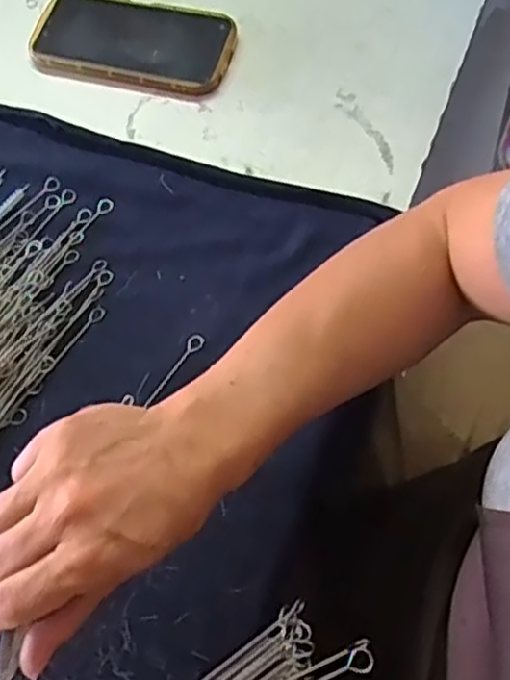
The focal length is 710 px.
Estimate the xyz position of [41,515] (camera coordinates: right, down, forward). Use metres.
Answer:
(-0.089, 0.073, 0.297)

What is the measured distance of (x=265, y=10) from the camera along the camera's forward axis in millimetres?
573

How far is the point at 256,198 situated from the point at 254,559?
0.25m

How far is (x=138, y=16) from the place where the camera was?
1.867 ft

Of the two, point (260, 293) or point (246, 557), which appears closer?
point (246, 557)

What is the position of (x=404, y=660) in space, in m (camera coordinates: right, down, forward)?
(0.104, 0.225, 0.534)

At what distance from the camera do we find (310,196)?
51.4cm

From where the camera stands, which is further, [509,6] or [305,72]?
[509,6]

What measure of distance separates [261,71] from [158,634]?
414 millimetres

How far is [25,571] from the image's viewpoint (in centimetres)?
29.3

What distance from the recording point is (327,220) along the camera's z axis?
0.51 metres

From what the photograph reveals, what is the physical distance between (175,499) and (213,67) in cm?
37.6

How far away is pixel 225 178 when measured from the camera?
20.47 inches

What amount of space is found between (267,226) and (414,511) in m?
0.23

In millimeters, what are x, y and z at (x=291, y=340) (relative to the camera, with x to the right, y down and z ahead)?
(17, 0, 350)

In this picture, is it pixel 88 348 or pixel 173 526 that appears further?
pixel 88 348

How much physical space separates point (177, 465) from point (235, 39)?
15.19 inches

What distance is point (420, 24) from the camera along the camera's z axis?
573mm

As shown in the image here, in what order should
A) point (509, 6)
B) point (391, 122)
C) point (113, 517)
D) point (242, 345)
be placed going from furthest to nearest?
point (509, 6) → point (391, 122) → point (242, 345) → point (113, 517)

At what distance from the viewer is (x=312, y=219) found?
506 millimetres

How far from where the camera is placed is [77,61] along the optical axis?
55.6cm

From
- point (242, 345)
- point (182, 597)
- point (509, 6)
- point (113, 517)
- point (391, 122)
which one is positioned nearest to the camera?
point (113, 517)

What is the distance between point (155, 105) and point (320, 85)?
0.13 m
